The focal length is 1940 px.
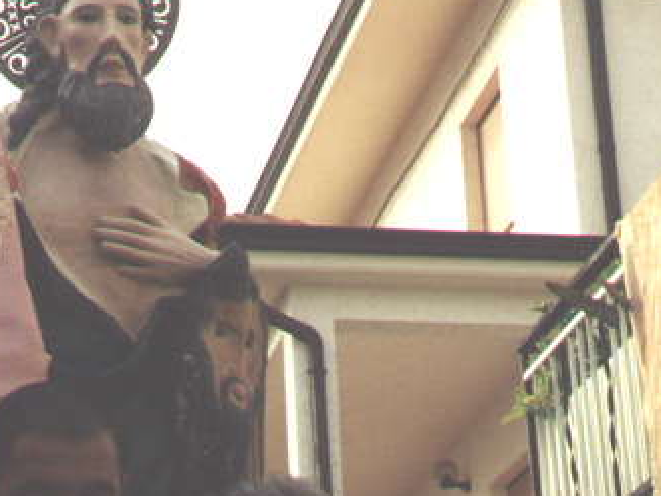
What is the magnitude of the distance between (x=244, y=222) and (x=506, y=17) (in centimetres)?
459

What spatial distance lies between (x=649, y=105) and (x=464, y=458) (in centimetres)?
359

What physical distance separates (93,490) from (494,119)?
564 inches

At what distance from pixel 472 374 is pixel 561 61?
2566mm

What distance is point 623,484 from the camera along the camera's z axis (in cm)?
1110

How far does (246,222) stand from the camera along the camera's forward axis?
13329 mm

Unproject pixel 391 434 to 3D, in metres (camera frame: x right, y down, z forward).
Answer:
(0.54, 1.63, 16.91)

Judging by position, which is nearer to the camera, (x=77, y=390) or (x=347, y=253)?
(x=77, y=390)

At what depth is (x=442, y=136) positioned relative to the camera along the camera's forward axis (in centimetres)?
1859

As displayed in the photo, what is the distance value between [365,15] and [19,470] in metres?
14.0

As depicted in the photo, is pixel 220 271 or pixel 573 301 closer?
pixel 220 271

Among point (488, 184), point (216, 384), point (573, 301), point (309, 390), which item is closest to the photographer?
point (216, 384)

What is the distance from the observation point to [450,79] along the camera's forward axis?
60.4ft

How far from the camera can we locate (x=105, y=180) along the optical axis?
5.13 meters

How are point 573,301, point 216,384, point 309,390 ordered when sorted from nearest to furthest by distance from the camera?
1. point 216,384
2. point 573,301
3. point 309,390

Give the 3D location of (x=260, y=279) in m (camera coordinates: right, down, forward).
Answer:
(-0.48, 0.22, 13.52)

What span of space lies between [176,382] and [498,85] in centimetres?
1282

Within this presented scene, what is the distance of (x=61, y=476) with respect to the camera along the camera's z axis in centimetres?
351

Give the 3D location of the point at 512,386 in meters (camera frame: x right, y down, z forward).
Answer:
(1.46, 1.11, 15.64)

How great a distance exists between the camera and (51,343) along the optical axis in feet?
16.0

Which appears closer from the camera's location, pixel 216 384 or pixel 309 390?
pixel 216 384

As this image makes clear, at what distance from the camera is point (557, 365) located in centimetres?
1234

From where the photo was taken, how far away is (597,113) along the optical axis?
15.3 metres
